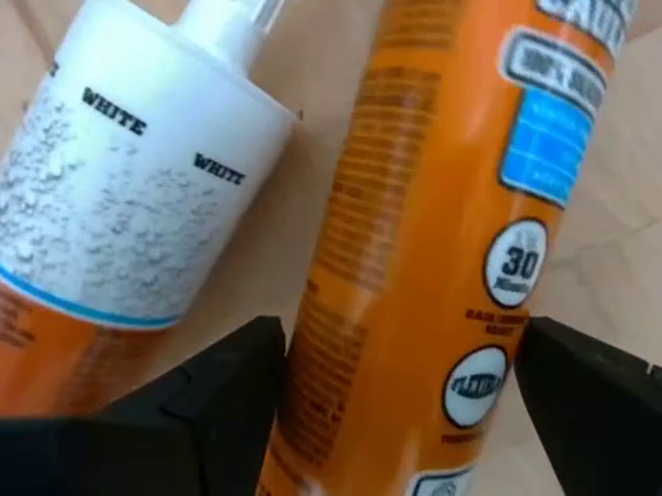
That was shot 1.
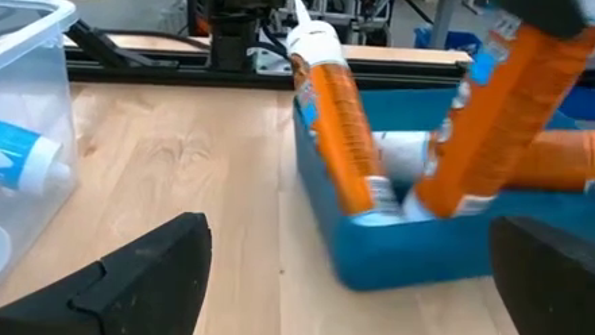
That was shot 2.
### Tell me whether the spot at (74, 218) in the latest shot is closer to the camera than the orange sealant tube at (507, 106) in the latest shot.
Nope.

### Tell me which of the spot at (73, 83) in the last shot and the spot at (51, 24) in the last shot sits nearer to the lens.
The spot at (51, 24) in the last shot.

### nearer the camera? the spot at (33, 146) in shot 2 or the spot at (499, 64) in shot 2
The spot at (499, 64) in shot 2.

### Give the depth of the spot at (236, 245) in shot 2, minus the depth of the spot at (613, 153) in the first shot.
21.6 centimetres.

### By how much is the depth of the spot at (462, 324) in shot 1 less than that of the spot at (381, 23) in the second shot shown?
204.8 centimetres.

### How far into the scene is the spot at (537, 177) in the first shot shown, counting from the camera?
7.5 centimetres.

